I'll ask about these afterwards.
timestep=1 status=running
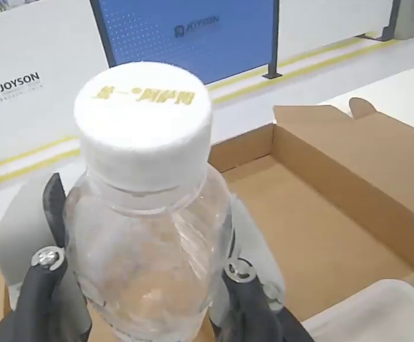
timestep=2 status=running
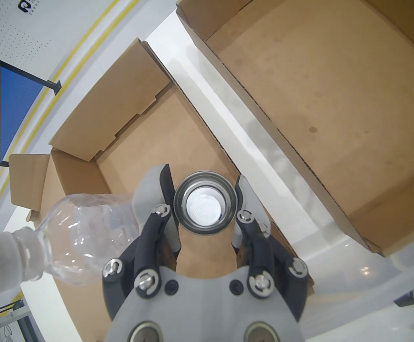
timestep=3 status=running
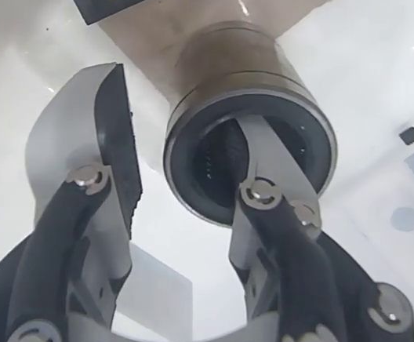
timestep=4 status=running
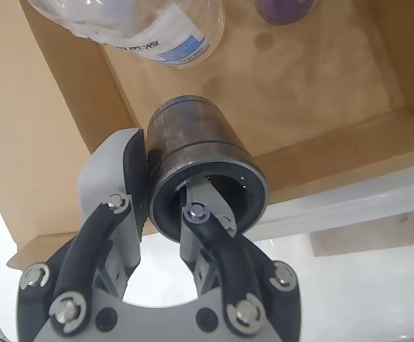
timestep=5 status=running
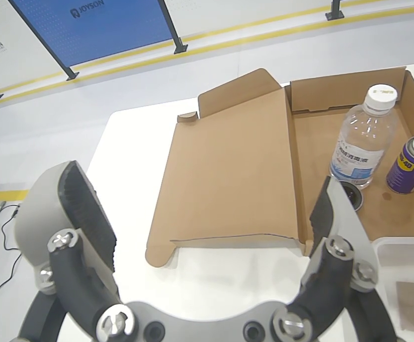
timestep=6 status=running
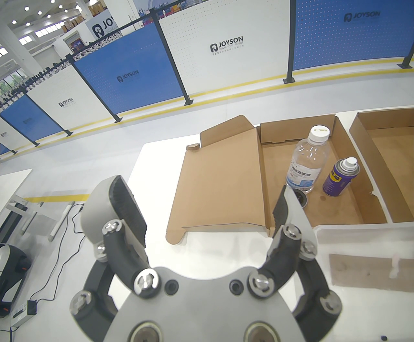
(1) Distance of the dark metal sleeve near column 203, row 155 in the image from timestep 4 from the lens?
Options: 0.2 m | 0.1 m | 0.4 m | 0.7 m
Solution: 0.1 m
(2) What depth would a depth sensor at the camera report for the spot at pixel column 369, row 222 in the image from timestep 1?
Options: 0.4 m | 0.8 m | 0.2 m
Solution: 0.4 m
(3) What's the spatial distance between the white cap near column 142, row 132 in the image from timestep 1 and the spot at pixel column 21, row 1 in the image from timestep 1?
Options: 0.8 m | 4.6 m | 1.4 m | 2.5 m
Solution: 2.5 m
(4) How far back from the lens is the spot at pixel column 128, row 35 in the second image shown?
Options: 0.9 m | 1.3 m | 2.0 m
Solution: 1.3 m
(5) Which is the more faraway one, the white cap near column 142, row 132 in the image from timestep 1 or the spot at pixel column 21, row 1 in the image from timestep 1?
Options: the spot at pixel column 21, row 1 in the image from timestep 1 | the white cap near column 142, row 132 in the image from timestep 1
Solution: the spot at pixel column 21, row 1 in the image from timestep 1
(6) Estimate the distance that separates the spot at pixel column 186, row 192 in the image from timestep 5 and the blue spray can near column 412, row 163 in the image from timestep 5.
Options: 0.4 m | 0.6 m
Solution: 0.4 m
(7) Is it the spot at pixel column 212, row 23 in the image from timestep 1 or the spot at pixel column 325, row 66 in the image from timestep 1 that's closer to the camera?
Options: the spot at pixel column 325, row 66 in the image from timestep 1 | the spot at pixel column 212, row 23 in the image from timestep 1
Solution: the spot at pixel column 212, row 23 in the image from timestep 1
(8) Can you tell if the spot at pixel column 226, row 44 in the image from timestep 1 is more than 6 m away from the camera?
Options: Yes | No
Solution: No
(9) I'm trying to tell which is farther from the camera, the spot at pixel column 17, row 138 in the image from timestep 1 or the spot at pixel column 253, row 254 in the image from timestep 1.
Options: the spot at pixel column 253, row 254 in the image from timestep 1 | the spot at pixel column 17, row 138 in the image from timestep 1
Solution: the spot at pixel column 17, row 138 in the image from timestep 1
